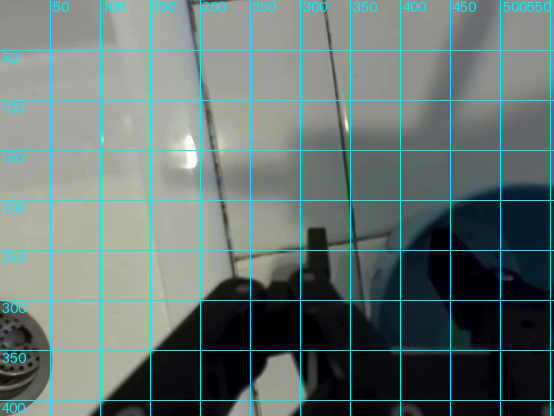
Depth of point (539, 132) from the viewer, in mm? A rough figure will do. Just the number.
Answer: 187
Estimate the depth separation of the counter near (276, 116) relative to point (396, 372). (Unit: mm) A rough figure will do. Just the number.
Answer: 109
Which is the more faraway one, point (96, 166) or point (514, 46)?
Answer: point (96, 166)
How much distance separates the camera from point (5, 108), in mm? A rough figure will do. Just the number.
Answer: 374
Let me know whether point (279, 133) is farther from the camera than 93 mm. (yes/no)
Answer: yes
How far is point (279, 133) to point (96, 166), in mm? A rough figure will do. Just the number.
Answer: 250
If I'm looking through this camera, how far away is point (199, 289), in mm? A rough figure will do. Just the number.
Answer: 194
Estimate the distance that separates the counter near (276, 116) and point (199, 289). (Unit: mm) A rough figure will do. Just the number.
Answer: 85
